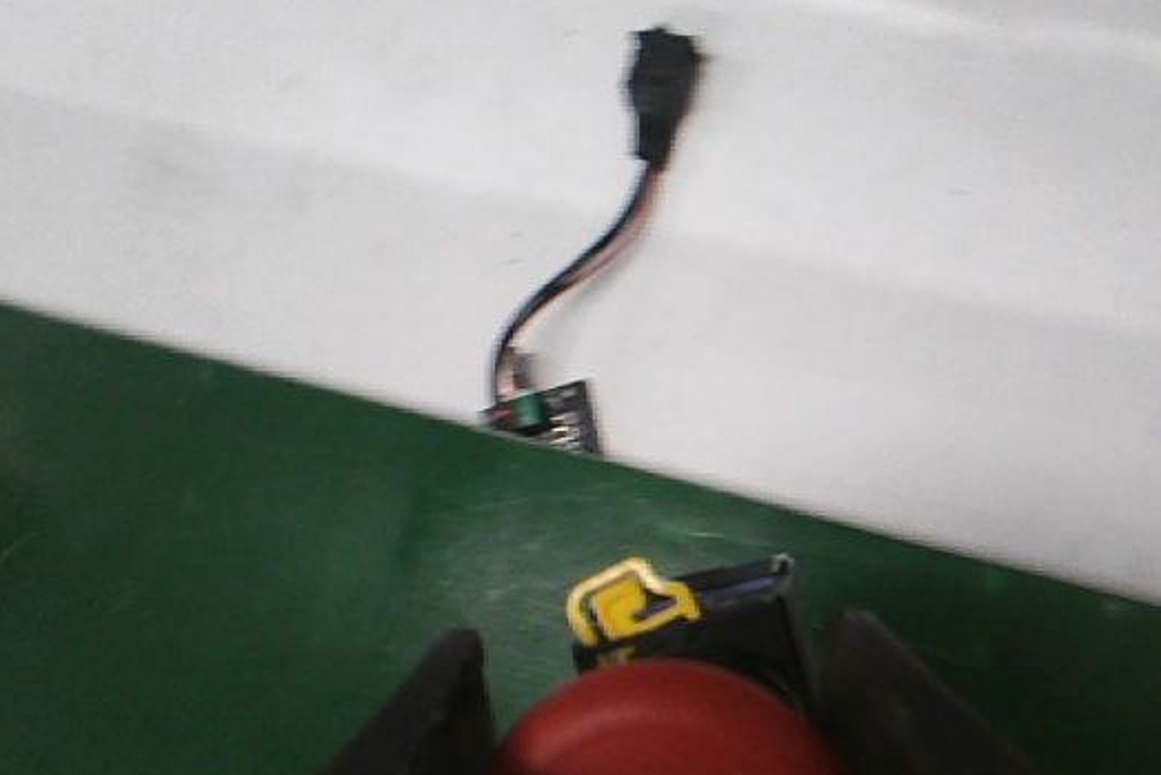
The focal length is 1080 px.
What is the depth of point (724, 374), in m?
0.31
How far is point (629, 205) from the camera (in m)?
0.32
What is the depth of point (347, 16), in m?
0.36
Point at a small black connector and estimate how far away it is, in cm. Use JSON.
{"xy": [664, 69], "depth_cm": 31.9}
